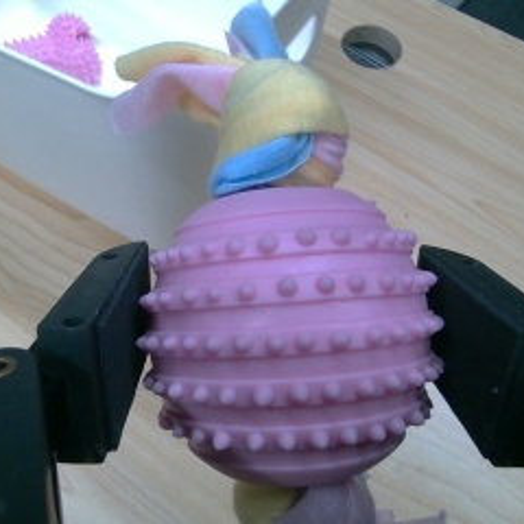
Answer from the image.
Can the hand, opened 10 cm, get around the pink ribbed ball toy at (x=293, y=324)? Yes.
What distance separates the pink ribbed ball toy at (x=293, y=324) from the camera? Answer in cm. 7.1 cm from the camera.
